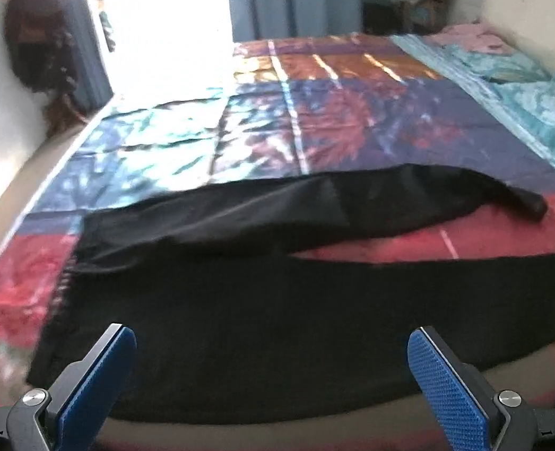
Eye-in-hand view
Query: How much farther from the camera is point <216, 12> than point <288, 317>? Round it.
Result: 199 centimetres.
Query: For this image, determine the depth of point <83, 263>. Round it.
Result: 44 centimetres.
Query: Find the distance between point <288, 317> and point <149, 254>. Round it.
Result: 21 centimetres.
